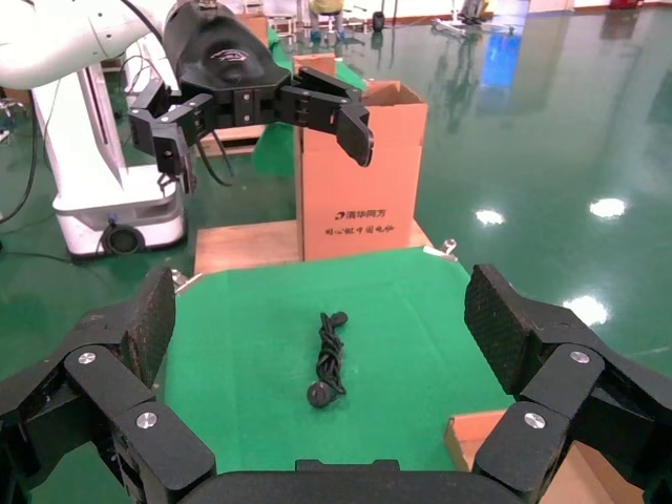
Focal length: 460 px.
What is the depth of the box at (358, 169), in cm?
154.5
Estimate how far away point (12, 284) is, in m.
1.990
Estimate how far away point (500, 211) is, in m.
2.341
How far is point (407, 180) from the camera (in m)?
1.546
